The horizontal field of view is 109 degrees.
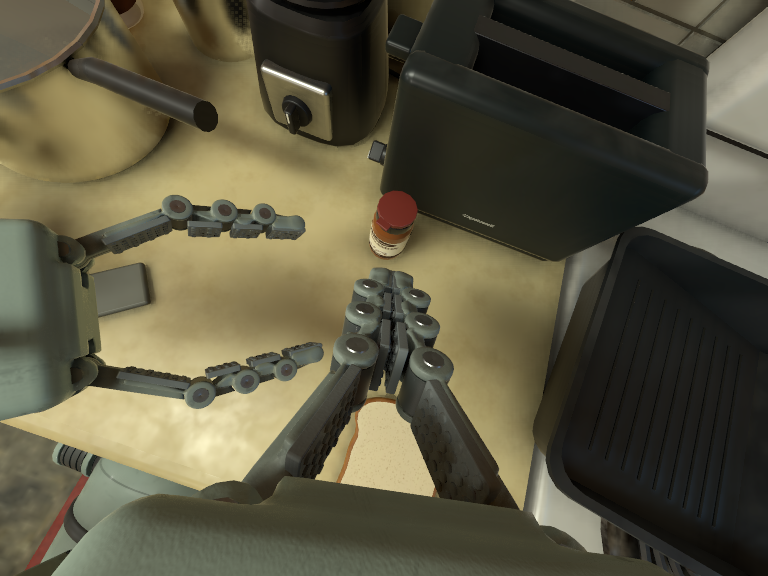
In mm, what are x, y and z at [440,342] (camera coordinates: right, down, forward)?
(68, 66, 333)

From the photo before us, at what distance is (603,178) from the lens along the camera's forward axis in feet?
0.732

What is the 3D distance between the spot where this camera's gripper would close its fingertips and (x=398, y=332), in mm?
46

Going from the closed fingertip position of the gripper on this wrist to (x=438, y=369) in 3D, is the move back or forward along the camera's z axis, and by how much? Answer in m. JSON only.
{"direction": "back", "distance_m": 0.061}

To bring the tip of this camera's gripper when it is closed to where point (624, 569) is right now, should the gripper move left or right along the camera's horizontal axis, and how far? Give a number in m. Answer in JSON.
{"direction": "right", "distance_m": 0.031}

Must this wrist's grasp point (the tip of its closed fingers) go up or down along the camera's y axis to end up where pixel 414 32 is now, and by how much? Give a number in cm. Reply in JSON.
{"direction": "up", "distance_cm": 23.3}

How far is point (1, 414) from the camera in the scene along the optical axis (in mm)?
109

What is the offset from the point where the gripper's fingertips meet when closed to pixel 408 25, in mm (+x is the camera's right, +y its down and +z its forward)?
(20, -240, 96)

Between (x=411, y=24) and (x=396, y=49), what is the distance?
0.030m

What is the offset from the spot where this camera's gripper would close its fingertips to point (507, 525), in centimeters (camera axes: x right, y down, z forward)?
(1.7, 3.1, -10.5)

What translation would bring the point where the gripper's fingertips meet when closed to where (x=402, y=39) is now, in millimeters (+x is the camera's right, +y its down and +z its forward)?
(14, -223, 91)

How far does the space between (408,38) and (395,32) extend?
12 millimetres

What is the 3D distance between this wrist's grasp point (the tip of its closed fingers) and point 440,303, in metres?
0.207

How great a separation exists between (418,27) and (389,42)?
3.3 centimetres

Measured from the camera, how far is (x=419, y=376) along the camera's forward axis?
0.088m

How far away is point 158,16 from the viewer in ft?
1.311

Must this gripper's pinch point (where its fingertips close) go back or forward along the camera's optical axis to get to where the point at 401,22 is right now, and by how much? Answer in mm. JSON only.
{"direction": "forward", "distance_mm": 96}

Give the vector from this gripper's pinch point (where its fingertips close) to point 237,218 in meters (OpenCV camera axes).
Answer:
(-0.098, -0.052, 0.030)

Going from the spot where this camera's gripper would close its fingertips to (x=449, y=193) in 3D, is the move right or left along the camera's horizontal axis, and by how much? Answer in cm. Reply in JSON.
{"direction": "right", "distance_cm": 6.9}

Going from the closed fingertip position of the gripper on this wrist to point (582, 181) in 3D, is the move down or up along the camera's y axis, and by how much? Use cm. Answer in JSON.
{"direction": "up", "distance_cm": 9.6}
